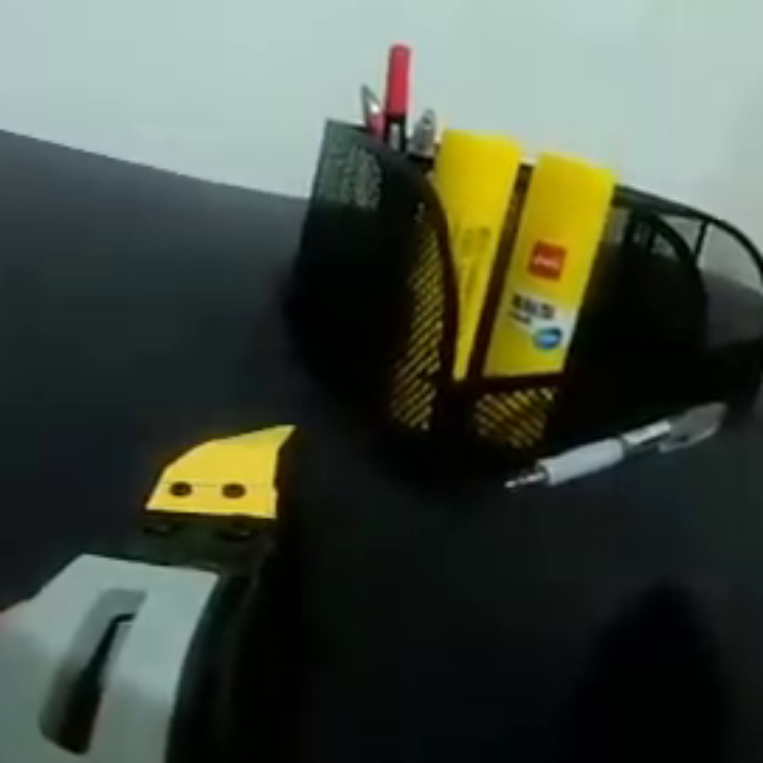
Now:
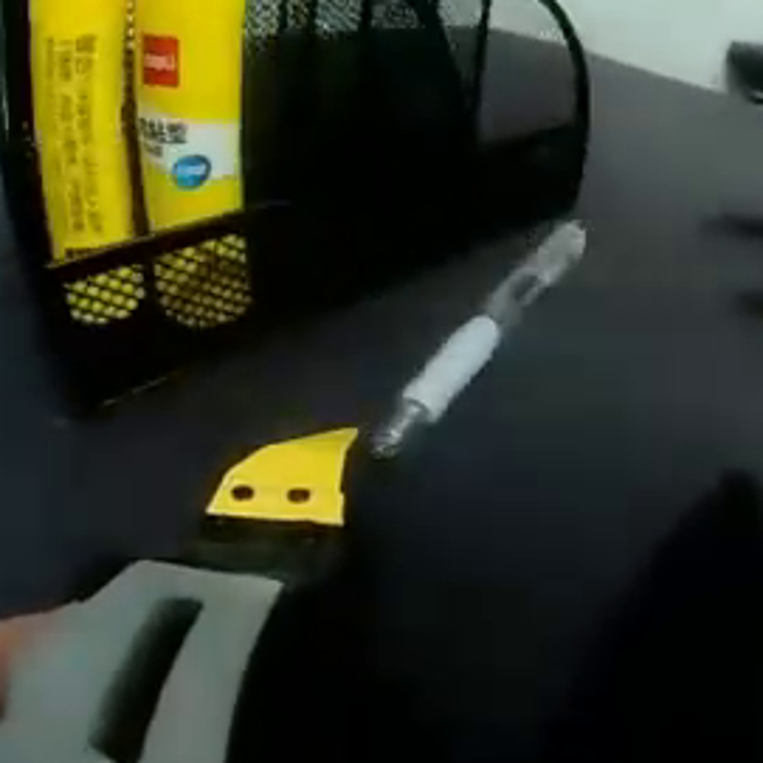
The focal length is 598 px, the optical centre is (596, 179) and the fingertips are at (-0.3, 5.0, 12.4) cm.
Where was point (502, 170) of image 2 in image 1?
[712, 371]
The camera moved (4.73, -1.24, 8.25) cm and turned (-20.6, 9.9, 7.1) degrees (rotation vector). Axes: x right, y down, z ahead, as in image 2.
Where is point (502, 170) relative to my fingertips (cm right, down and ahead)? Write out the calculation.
In image 1: (712, 371)
Lens distortion: too large to triangulate
Depth ≈ 22.7 cm
Right of the camera = (x − centre x) × depth / focal length = (502 − 596) × 22.7 / 598 = -3.6 cm
Down from the camera = (y − centre y) × depth / focal length = (170 − 179) × 22.7 / 598 = -0.3 cm
Offset = (right, down, depth) − fingertips = (-3.6, -0.3, 22.7) − (-0.3, 5.0, 12.4) = (-3.3, -5.3, 10.3) cm
Between the fingers? no
